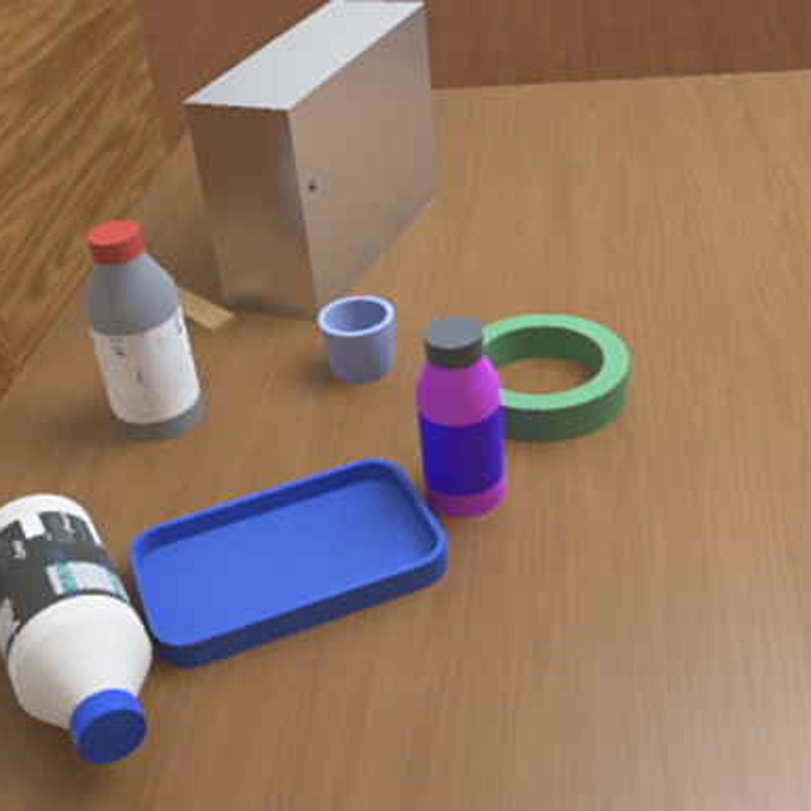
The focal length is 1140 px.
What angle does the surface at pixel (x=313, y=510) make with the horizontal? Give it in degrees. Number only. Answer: 2
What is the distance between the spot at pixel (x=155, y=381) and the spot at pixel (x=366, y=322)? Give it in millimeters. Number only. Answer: 149
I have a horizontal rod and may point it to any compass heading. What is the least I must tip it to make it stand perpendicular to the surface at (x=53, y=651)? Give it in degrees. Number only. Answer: 52
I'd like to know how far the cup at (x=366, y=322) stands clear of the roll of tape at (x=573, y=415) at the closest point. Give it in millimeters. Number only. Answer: 44
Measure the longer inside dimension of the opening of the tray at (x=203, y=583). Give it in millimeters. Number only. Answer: 147
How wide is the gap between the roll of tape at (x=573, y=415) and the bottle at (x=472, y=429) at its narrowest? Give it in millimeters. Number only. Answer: 31
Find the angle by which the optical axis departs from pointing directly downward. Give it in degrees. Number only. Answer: 55
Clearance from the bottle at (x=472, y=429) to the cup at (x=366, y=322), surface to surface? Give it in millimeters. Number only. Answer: 101
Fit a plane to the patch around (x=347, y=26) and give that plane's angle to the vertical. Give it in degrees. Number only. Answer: 90
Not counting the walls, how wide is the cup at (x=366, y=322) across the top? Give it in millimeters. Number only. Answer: 40
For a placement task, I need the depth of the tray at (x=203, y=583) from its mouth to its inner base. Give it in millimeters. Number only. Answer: 13
